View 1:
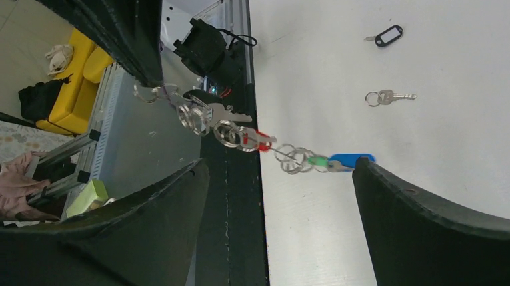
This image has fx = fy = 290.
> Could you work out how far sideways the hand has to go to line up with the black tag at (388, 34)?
17 cm right or so.
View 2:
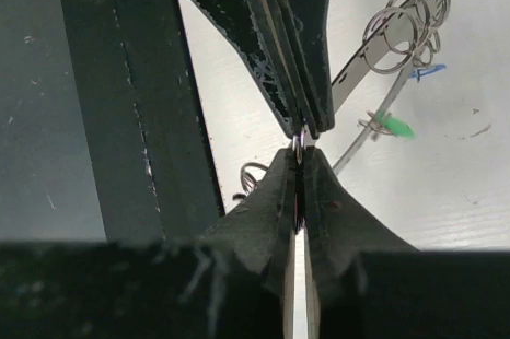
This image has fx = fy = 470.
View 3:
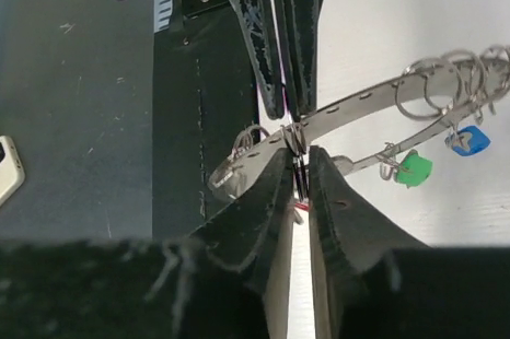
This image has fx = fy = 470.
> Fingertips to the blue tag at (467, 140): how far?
My estimate: 27 cm.
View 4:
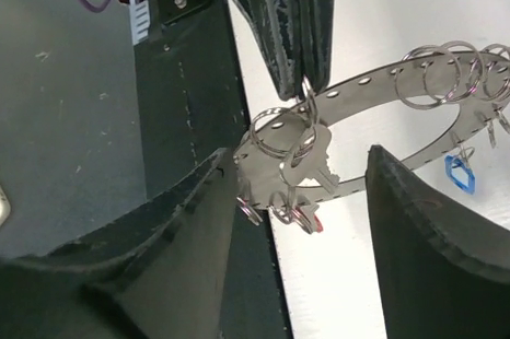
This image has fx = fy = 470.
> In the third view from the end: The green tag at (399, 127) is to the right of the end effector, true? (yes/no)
Yes
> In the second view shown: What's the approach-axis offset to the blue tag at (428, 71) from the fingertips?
Looks like 18 cm.
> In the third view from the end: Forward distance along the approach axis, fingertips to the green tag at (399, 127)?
Around 15 cm to go.
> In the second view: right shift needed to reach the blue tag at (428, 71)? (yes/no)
Yes
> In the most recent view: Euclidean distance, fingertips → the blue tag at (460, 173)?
26 cm from the fingertips.
